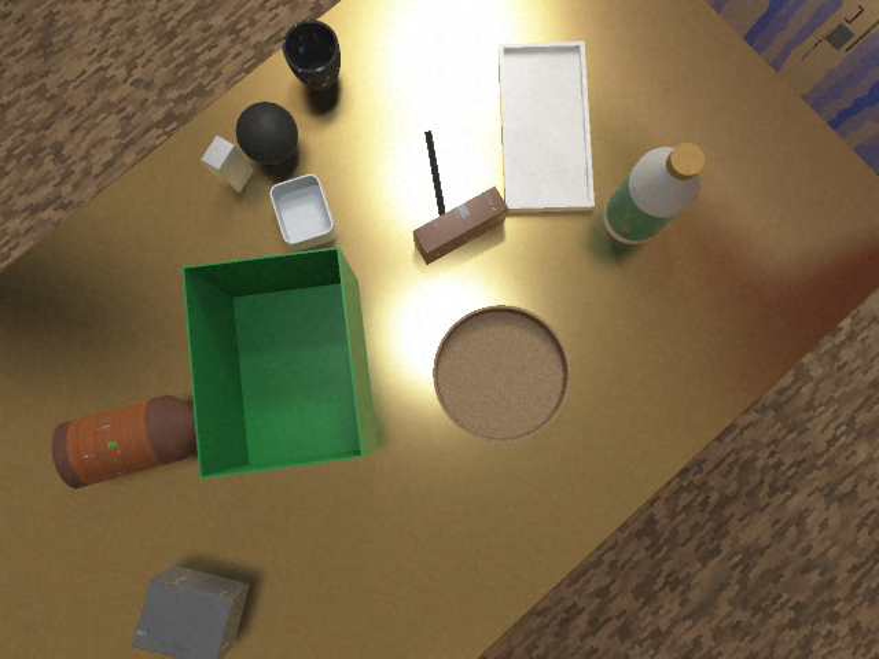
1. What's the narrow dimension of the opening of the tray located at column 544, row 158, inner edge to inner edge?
About 8.9 cm
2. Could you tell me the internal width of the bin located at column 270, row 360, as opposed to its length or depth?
About 13.8 cm
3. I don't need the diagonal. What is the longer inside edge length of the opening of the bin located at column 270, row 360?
About 18.5 cm
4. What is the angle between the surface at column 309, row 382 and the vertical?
About 90°
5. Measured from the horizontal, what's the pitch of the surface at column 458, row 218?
About 0°
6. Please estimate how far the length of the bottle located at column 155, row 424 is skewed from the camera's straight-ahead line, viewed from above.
About 73°
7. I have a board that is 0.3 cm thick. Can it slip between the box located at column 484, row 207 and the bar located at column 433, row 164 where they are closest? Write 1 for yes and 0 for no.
1
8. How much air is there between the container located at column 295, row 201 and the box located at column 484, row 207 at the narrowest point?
About 8.8 cm
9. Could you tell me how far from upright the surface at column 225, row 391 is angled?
About 0°
